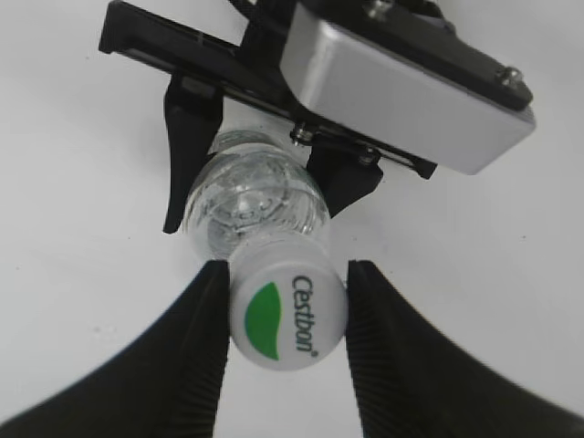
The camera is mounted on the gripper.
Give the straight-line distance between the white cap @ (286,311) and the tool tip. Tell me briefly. The straight-line distance between the gripper tips and the white cap @ (286,311) is 0.011 metres.
